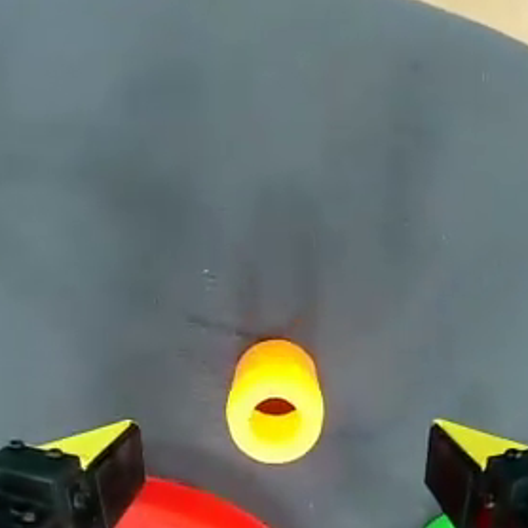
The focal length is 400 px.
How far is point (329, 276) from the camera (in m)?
0.158
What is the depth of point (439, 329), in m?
0.160
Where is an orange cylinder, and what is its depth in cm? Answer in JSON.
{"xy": [276, 405], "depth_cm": 11.6}
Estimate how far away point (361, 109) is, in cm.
15.9
